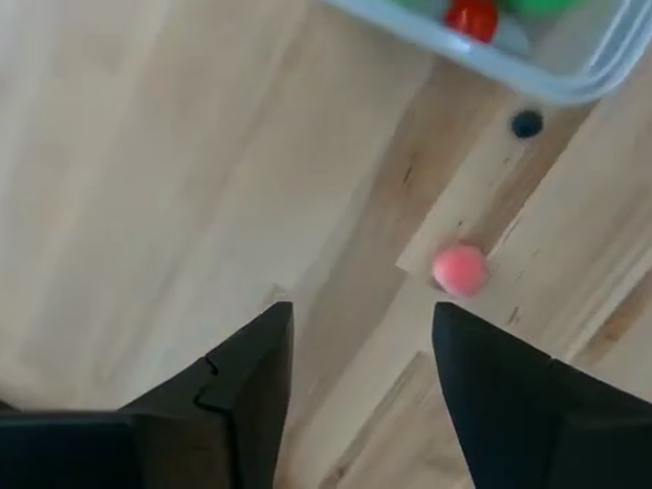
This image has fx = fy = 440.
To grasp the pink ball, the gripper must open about 3.1cm.
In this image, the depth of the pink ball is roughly 25.6cm.
